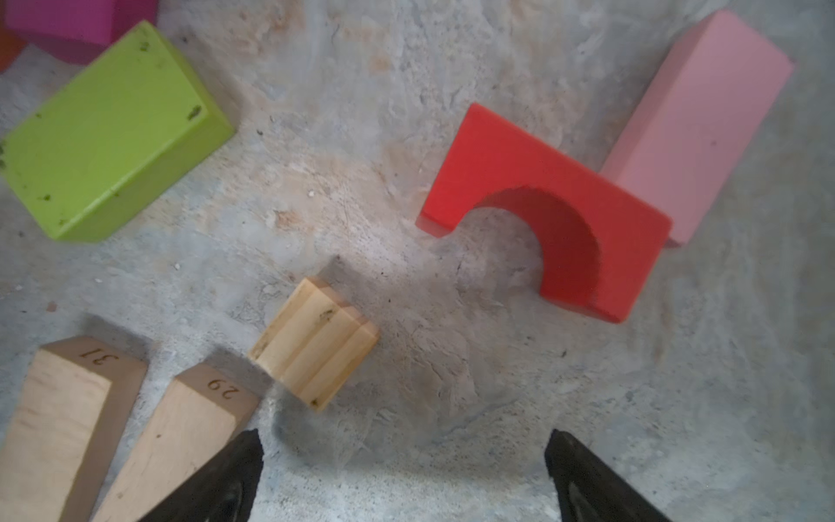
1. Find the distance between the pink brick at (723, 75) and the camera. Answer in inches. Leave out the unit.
3.4
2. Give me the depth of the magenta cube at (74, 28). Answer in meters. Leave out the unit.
0.083
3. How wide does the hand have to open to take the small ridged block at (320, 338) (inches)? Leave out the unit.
1.1
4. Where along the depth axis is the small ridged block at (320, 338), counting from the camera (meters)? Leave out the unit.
0.092
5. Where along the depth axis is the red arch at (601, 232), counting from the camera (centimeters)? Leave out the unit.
7.5
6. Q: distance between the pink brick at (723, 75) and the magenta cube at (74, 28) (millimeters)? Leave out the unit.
188
